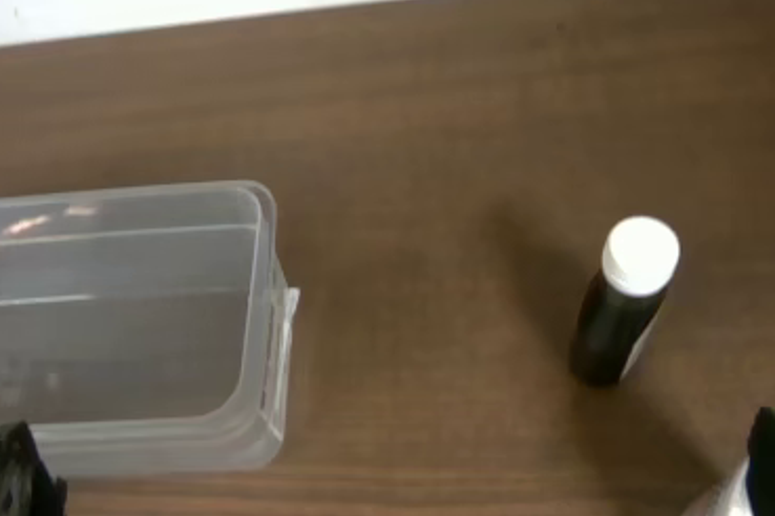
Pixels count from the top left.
From the tips of the fingers, how far forward along the approach axis is the container at pixel [80, 311]? Tell me briefly. 30.6 cm in the pointing direction.
In this image, how far are the gripper's fingertips from the dark cylindrical bottle? Tell me briefly. Around 23.4 cm, I'd say.
Say whether the arm needs to shift left or right to align with the container at pixel [80, 311]. Answer in a sentence. I'm going with left.
